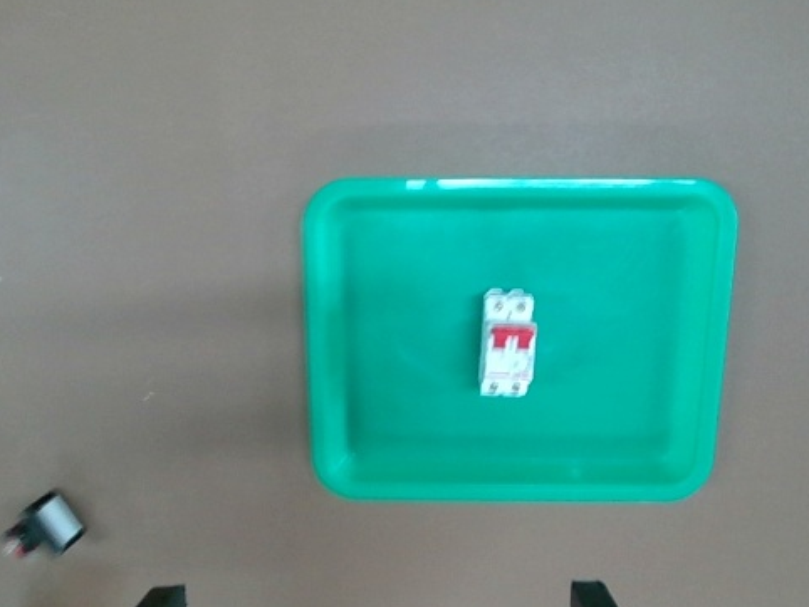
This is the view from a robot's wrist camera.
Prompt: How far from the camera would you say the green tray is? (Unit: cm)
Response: 52

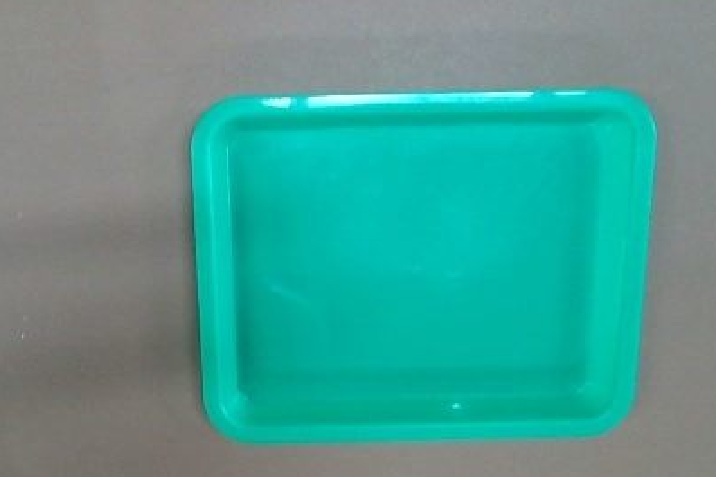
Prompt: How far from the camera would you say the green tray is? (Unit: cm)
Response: 54

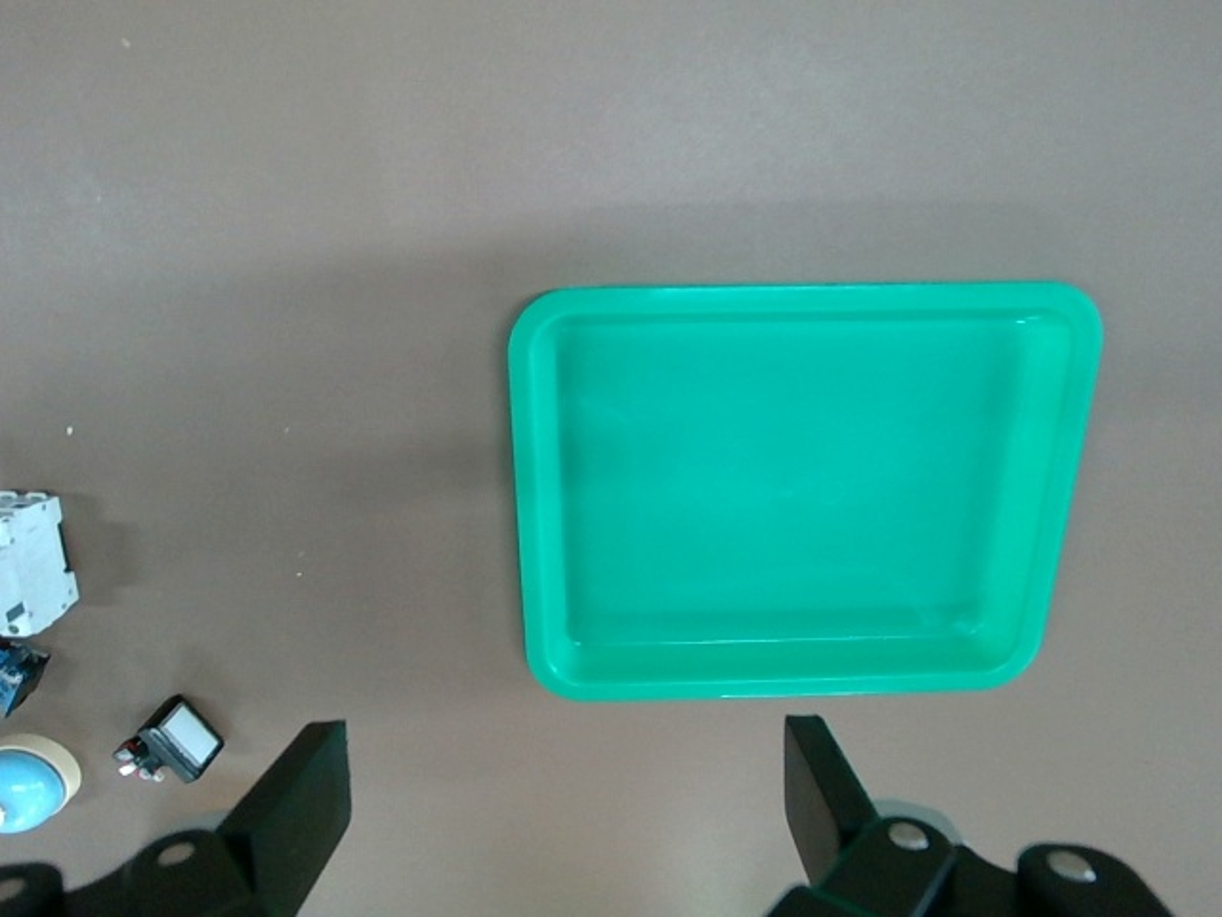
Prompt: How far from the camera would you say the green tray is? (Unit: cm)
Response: 46

